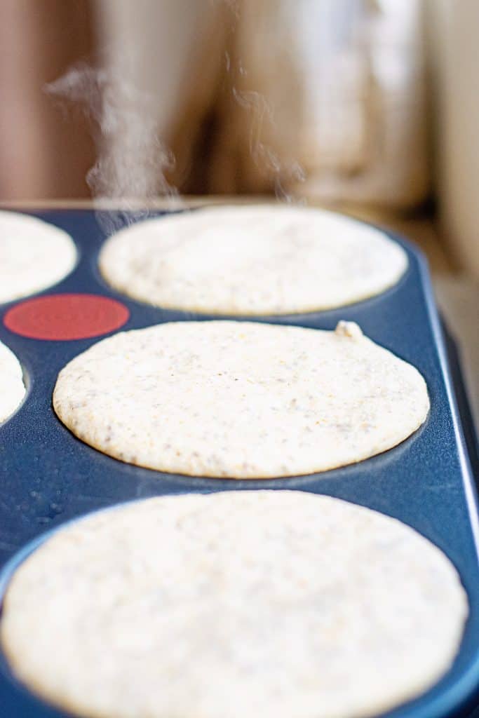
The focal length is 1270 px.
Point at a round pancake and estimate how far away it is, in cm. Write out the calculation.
Pixel: (240, 398)
Edges: (53, 395), (426, 401)
Apparent span = √((426 − 53)² + (401 − 395)²) = 373 px
Real span ≈ 10.3 cm
Depth = focal length × real span ÷ apparent span = 1270 × 10.3 ÷ 373 = 35.1 cm
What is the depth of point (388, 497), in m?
0.320
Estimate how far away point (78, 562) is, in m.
0.301
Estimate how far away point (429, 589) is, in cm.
29.5
